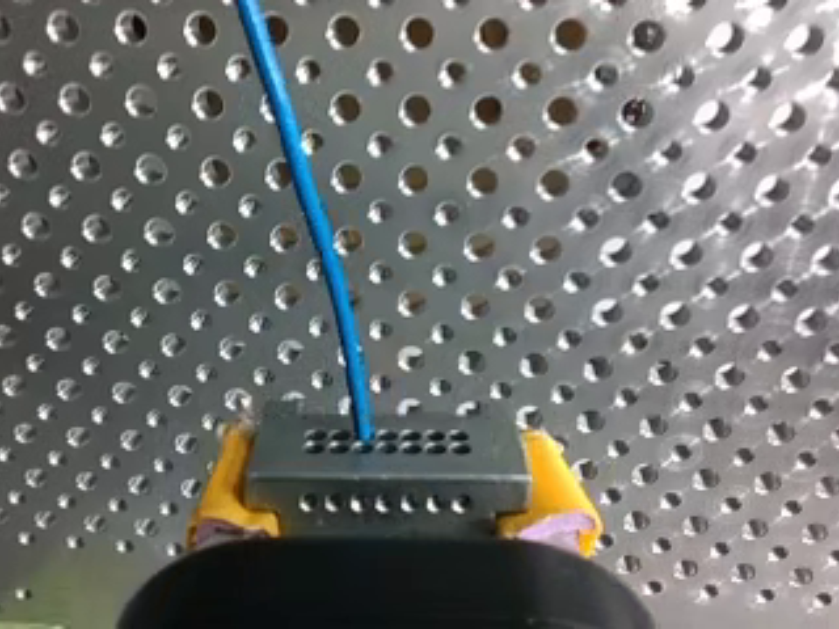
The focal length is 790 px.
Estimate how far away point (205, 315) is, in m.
0.263
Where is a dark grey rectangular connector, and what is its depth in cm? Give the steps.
Location: (426, 480)
Endpoints: (246, 466), (529, 482)
Apparent span = sqrt((529 - 246)**2 + (482 - 466)**2) = 283 px
Physical span ~ 4.1 cm
Depth = focal length * physical span / apparent span = 790 * 4.1 / 283 = 11.4 cm
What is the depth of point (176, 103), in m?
0.230
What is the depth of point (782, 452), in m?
0.260
